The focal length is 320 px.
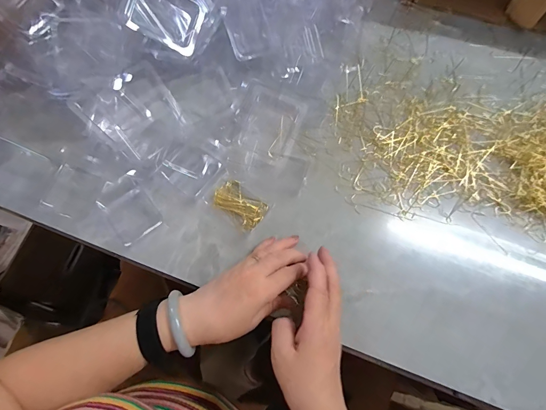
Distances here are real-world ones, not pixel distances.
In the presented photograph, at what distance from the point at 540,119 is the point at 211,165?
0.461 metres

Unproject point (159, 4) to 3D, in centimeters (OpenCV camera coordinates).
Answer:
(-14.9, -26.1, 40.7)

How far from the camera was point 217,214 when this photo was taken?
1.346 ft

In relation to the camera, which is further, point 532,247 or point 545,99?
point 545,99

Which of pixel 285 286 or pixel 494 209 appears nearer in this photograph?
pixel 285 286

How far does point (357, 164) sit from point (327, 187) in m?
0.056

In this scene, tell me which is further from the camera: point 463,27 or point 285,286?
point 463,27

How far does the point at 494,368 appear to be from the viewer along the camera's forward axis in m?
0.378

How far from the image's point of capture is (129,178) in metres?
0.411

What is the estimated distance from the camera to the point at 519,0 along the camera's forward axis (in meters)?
0.549

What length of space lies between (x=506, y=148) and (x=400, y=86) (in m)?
0.166

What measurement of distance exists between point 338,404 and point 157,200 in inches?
11.94

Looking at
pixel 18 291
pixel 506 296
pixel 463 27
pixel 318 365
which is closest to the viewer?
pixel 318 365

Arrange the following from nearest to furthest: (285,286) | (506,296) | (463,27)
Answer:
(285,286)
(506,296)
(463,27)

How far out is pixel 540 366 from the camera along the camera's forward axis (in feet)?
1.255

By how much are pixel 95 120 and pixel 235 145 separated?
0.202 metres

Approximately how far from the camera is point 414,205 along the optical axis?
1.435 feet

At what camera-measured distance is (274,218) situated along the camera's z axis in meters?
0.415

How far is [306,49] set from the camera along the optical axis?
49.9 cm

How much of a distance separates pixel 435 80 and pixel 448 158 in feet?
0.458

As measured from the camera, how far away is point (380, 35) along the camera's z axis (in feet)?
1.803

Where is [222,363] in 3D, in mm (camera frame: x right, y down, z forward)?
(-170, 521, 1051)

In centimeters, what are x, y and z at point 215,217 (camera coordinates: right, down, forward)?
(-7.6, 1.6, 40.9)
